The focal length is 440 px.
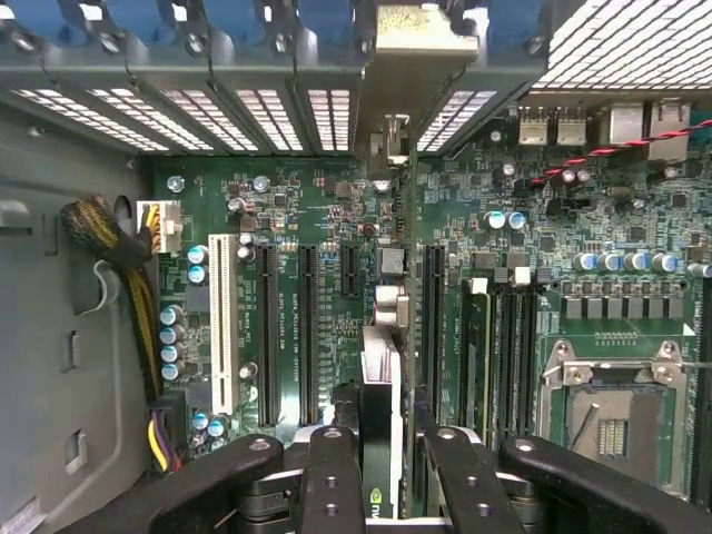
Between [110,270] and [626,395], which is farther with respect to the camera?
[626,395]

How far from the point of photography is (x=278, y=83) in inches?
4.51

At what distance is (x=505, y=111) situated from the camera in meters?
0.188

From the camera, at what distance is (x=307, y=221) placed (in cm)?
21.4

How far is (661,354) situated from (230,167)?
0.771 ft

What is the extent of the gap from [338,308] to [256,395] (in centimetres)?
6.0

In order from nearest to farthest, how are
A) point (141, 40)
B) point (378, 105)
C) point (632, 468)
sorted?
point (141, 40), point (378, 105), point (632, 468)

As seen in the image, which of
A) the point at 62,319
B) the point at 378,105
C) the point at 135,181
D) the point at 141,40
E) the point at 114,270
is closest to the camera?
the point at 141,40

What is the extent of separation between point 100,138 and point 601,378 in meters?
0.252

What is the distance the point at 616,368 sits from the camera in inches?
8.65

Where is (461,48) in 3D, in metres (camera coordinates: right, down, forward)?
(0.024, -0.052, 0.100)

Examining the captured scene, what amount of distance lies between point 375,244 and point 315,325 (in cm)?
5.0

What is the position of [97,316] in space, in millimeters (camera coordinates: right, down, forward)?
(-104, 18, 175)

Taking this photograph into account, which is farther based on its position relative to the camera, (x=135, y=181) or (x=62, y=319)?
(x=135, y=181)

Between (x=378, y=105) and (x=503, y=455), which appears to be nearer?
(x=503, y=455)

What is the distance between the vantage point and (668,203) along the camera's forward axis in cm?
21.6

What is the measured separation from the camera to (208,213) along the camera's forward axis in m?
0.211

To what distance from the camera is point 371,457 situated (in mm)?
118

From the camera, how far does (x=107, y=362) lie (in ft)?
0.598

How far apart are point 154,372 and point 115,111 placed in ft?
0.408

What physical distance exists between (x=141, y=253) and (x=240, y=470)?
10.4 centimetres

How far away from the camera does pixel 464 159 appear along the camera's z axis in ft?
0.699

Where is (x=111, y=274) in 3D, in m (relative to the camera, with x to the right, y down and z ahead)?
(-0.097, 0.001, 0.174)
